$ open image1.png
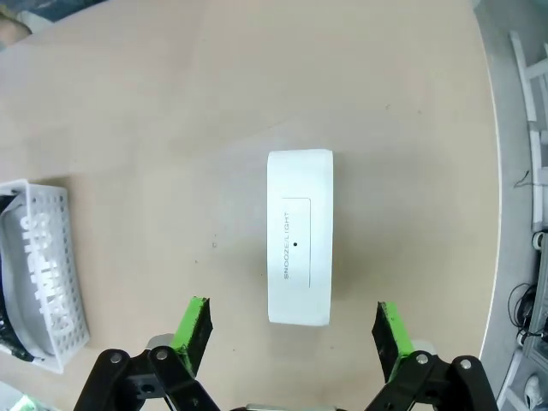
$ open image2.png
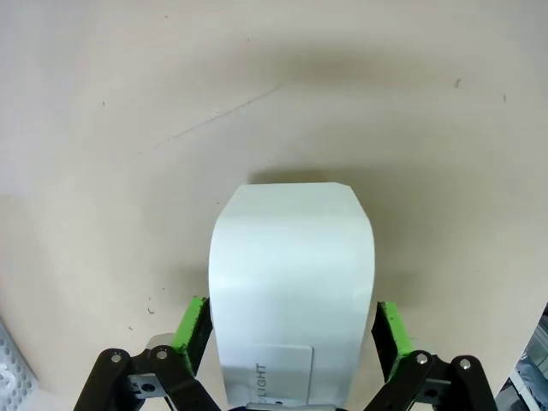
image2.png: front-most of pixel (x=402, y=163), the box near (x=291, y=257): The box near (x=291, y=257)
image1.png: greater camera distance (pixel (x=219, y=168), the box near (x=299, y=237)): Pixel (x=219, y=168)
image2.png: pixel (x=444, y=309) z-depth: 172 mm
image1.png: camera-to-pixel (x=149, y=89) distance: 292 mm
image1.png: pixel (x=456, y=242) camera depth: 276 mm
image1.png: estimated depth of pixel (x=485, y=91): 260 mm
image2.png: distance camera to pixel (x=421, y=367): 84 mm
